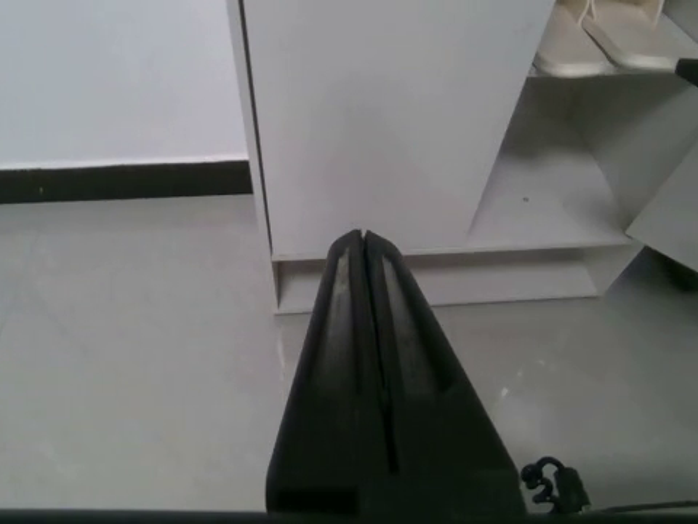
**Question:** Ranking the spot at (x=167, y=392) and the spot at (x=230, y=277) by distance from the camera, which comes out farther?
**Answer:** The spot at (x=230, y=277).

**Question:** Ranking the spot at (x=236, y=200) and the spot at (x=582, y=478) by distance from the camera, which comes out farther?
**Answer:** The spot at (x=236, y=200).

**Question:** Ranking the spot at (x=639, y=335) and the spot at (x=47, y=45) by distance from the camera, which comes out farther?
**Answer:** The spot at (x=639, y=335).

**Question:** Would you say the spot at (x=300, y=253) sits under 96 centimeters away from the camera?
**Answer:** Yes.

